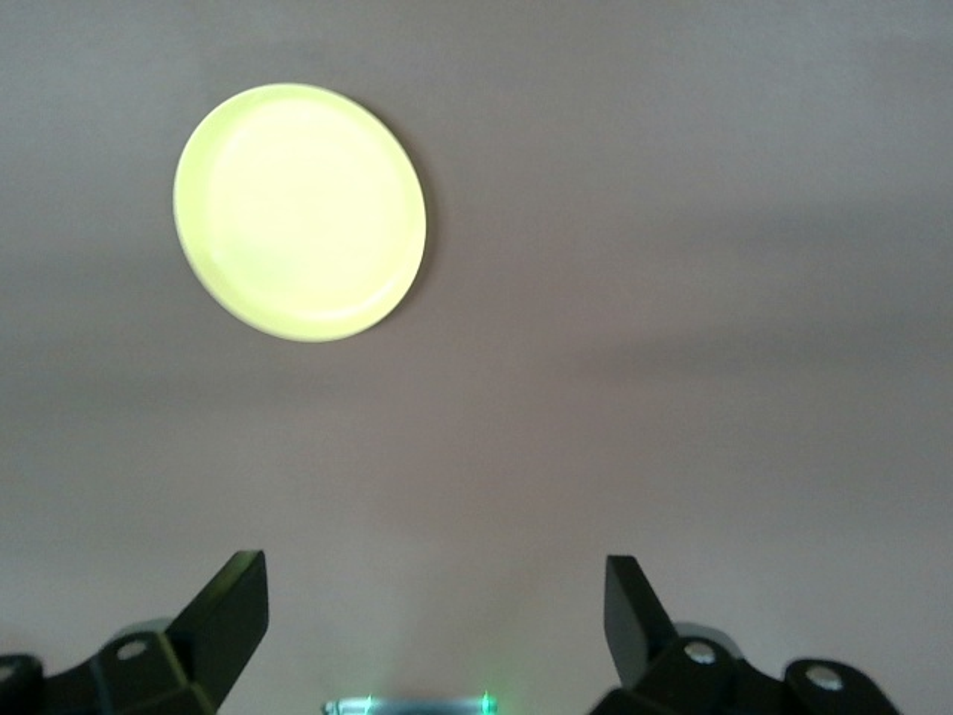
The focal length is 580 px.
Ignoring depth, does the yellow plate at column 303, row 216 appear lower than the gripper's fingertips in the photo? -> no
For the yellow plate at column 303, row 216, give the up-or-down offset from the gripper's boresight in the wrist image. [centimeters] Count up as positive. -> +13.6
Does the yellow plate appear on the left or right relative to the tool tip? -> left
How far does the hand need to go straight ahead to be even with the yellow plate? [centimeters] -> 29.0
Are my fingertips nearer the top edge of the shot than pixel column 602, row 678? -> yes
